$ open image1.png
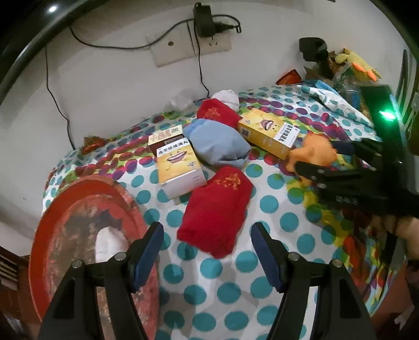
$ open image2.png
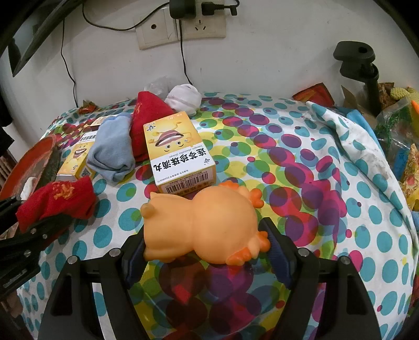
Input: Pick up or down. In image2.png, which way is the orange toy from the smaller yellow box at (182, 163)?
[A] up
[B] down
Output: B
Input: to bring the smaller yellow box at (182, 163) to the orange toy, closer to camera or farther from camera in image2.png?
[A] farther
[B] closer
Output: B
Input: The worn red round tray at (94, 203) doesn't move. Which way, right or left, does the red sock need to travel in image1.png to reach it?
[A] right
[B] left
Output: B
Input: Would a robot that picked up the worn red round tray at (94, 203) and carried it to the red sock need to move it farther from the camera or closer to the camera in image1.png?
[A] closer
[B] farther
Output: A
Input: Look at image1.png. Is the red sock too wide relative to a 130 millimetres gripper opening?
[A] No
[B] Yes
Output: A
